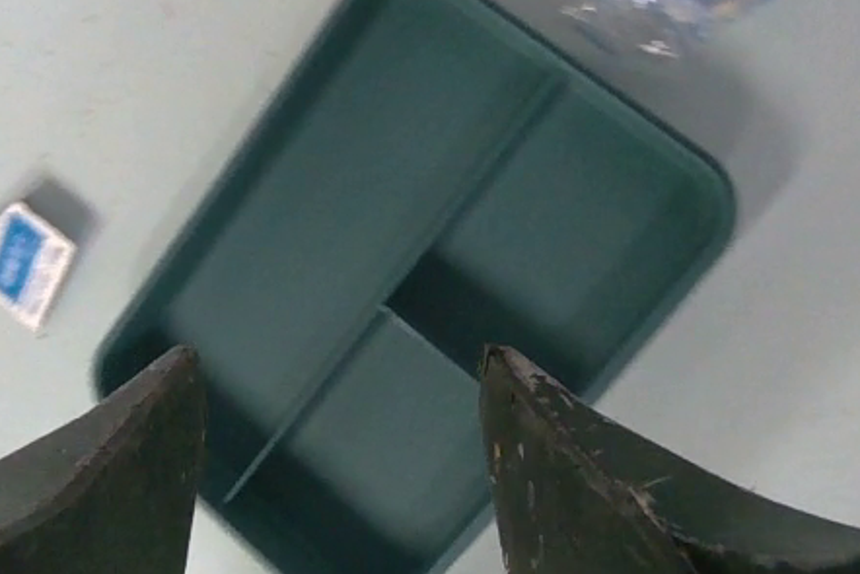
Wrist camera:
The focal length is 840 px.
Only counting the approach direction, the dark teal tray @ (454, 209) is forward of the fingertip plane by 5.2 inches.
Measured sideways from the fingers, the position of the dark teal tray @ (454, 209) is 1.6 inches to the right.
